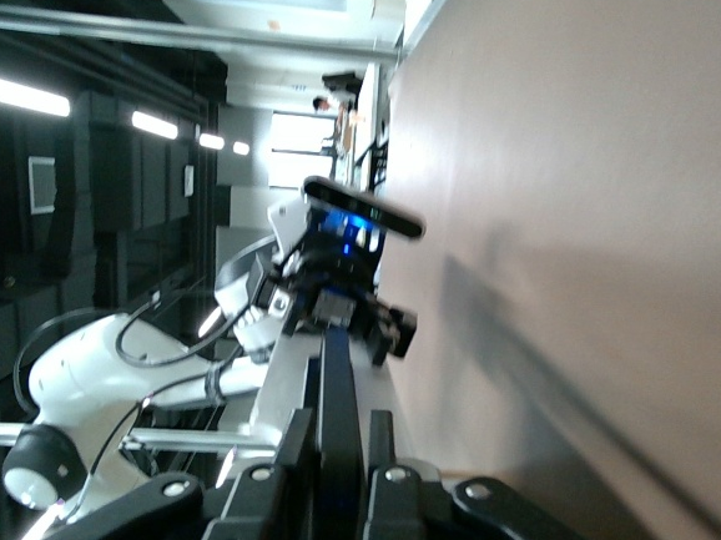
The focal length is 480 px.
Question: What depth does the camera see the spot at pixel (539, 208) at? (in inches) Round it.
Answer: about 14 inches

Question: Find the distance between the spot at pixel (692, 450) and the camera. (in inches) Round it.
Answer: about 8 inches

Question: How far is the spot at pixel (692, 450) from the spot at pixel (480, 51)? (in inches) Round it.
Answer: about 18 inches

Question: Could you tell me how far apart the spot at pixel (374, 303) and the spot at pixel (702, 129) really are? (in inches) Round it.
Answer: about 9 inches

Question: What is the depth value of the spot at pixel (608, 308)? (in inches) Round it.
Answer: about 10 inches

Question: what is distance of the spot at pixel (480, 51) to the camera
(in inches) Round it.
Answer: about 21 inches

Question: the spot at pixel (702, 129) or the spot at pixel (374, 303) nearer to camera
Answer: the spot at pixel (702, 129)

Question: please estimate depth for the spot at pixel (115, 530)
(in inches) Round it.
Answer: about 4 inches

